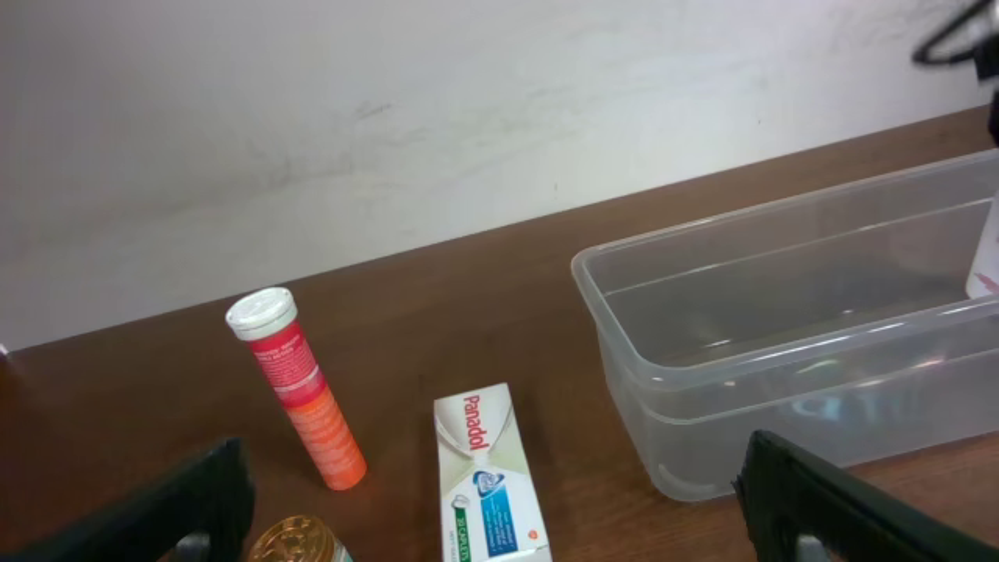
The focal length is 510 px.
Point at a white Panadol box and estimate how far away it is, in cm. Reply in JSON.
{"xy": [490, 509], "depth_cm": 25.6}
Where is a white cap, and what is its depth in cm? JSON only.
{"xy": [261, 313], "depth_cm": 25.2}
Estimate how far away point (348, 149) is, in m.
0.57
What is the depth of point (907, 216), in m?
0.33
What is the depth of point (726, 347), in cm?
35.8
